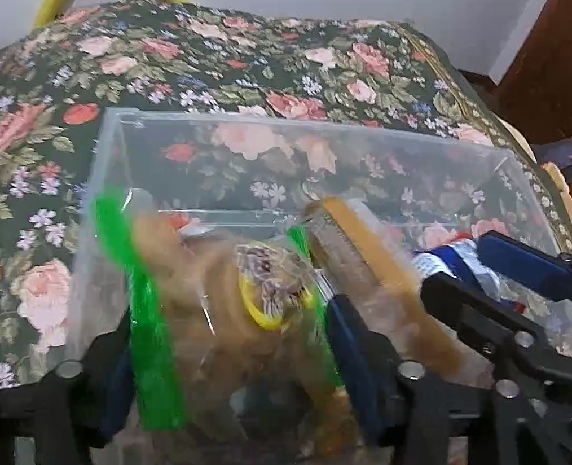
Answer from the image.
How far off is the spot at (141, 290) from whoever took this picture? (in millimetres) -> 93
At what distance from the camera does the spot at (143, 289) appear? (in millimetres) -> 94
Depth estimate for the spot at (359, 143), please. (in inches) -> 6.8
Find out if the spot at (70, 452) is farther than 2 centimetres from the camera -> yes
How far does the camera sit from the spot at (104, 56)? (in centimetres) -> 26.6
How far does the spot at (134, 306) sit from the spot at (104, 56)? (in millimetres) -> 288
